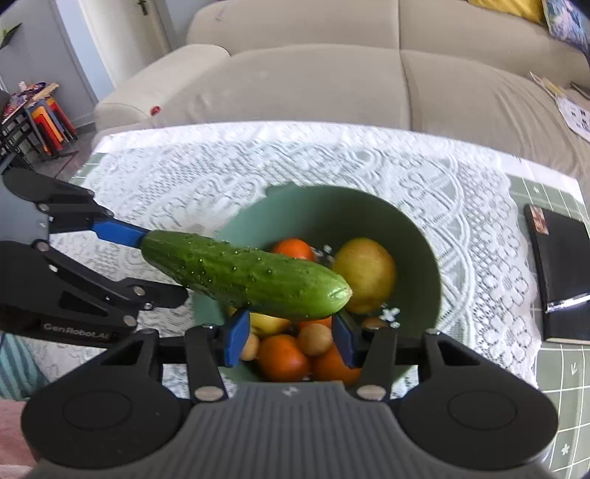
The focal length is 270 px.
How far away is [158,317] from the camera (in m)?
0.29

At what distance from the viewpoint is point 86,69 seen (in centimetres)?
141.1

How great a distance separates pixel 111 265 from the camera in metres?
0.36

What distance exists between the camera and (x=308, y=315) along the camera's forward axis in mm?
129

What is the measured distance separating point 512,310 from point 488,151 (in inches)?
12.15

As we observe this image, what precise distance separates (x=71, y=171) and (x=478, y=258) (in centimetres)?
241.9

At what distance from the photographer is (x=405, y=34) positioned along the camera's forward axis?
755mm

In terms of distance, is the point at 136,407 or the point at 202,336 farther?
the point at 202,336

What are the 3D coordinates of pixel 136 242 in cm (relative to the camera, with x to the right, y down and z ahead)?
(-12.3, -0.5, 19.8)

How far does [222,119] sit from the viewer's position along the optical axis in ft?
1.89

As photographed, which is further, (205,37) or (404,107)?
(205,37)

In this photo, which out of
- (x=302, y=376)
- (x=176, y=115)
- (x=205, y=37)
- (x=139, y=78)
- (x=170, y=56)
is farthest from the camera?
(x=205, y=37)

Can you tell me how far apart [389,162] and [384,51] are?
0.68 metres

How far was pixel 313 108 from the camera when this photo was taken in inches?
20.92

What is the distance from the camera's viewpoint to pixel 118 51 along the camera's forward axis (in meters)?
1.66

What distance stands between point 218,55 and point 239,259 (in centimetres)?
120.9

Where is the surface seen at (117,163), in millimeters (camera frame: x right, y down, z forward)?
(-412, -202, 543)

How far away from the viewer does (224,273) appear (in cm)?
14.5

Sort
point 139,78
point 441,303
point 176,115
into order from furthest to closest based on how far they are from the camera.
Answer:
point 139,78
point 176,115
point 441,303

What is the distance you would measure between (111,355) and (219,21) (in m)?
1.38

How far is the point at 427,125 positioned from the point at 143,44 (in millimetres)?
2872

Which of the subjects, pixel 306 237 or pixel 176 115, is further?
pixel 176 115

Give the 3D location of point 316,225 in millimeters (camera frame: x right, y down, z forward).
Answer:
(27, -24, 286)
